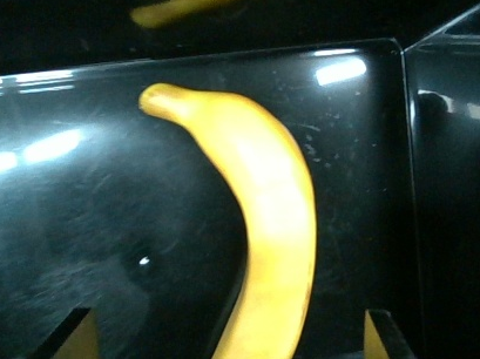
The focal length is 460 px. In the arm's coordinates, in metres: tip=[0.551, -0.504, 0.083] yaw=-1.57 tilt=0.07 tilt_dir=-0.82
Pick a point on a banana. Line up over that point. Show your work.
Banana: pixel (251, 149)
Where the gripper would land: (233, 272)
Gap right in the picture ≈ 0.010 m
Gap up in the picture ≈ 0.066 m
Picture right, in the arm's axes = (cos(yaw), sin(yaw)) = (cos(-1.57), sin(-1.57)) = (0.001, -1.000)
Picture up, in the arm's axes = (-sin(yaw), cos(yaw)) = (1.000, 0.001)
Move = gap right · picture right + gap up · picture up = 0.010 · (0.001, -1.000) + 0.066 · (1.000, 0.001) = (0.066, -0.010) m
Goal = tip + move = (0.551, -0.504) + (0.066, -0.010) = (0.617, -0.514) m
Length of the move = √(0.066² + (-0.010)²) = 0.067 m
Lined up before moving (within 0.02 m)? 0.067 ≥ 0.02, so no
